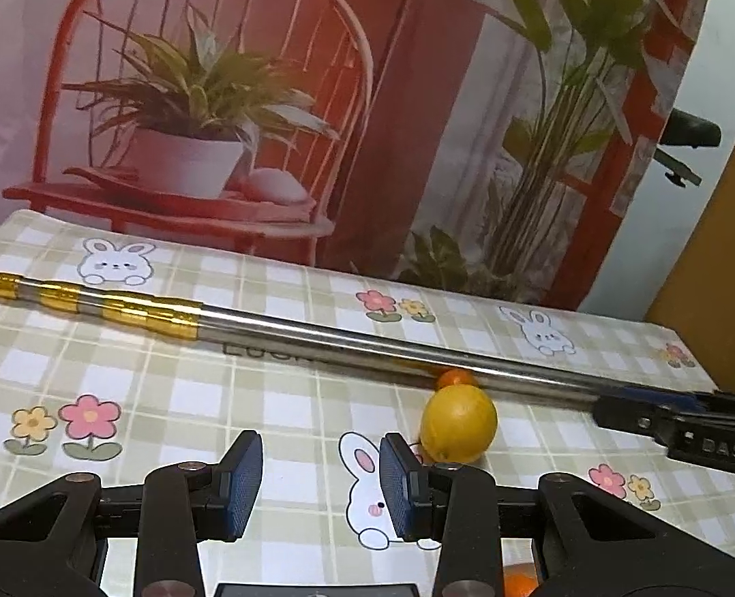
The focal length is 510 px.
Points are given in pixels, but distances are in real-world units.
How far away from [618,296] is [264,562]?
121.6 centimetres

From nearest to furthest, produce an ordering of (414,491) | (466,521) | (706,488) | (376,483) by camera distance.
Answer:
(466,521) < (414,491) < (376,483) < (706,488)

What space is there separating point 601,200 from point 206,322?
2.262 feet

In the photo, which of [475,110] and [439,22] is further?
[475,110]

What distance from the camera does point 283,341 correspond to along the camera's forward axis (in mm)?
393

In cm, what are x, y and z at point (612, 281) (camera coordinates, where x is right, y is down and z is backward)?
(62.8, -4.7, -119.2)

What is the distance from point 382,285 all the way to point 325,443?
0.796 ft

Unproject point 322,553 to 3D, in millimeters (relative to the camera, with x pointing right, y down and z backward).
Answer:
(-24, 149, -271)

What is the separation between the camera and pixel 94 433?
0.923ft

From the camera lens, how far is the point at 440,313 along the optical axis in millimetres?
539

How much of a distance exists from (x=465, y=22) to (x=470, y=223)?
30.7 centimetres

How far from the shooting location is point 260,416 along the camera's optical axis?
1.127 feet

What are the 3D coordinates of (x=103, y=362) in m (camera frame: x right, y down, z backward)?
(-0.192, 0.046, -0.334)

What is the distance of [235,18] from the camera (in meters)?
0.52

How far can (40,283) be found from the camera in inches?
13.75

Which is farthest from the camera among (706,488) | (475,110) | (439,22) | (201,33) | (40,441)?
(475,110)

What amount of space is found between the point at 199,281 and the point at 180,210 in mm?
241

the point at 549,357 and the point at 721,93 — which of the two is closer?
the point at 549,357

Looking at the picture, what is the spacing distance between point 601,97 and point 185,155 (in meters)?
0.61

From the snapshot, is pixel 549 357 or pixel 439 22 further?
pixel 439 22

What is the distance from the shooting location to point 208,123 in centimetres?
59.2

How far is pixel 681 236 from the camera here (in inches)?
46.12

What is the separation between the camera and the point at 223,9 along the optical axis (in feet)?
1.68
